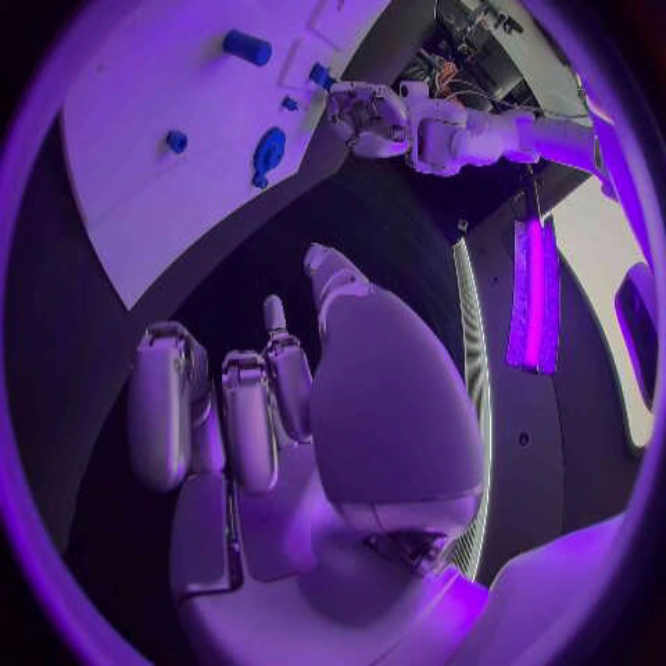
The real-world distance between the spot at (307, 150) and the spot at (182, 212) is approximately 316 mm.
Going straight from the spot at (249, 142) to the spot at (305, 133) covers 164 mm.
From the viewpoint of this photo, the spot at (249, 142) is 178 mm away.
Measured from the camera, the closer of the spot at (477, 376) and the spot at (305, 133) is the spot at (305, 133).
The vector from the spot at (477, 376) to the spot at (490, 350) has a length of 243 mm.
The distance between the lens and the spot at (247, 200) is 276 mm.
